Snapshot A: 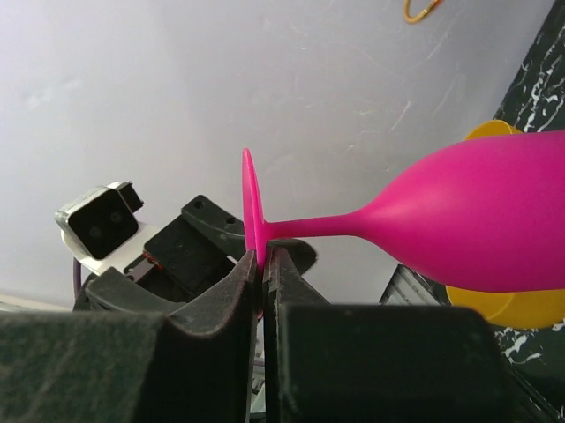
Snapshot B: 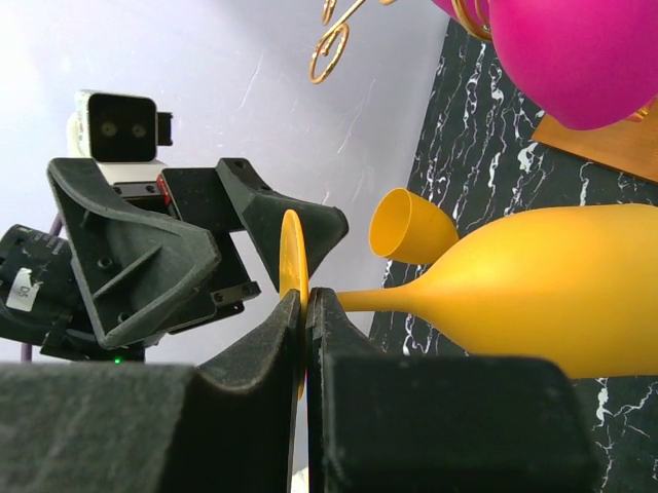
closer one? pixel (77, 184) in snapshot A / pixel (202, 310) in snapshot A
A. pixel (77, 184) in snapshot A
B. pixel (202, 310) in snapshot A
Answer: B
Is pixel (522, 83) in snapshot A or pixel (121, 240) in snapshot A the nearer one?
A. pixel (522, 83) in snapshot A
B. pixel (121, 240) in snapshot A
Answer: B
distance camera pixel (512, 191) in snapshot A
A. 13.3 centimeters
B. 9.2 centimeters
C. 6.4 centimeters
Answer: A
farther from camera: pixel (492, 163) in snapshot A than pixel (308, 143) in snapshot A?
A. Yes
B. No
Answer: B
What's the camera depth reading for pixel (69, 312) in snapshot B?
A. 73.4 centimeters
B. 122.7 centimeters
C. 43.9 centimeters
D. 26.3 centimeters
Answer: D
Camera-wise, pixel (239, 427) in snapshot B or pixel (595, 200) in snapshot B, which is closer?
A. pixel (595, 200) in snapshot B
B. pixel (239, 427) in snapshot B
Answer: B
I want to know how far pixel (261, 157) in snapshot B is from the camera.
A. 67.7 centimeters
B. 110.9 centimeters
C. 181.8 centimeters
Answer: A
